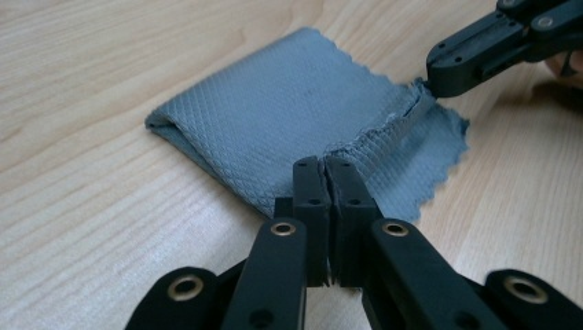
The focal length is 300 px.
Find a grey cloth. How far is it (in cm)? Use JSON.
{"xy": [296, 105], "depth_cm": 16.0}
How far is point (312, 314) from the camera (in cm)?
10.3
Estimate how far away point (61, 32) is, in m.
0.17
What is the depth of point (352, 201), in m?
0.08
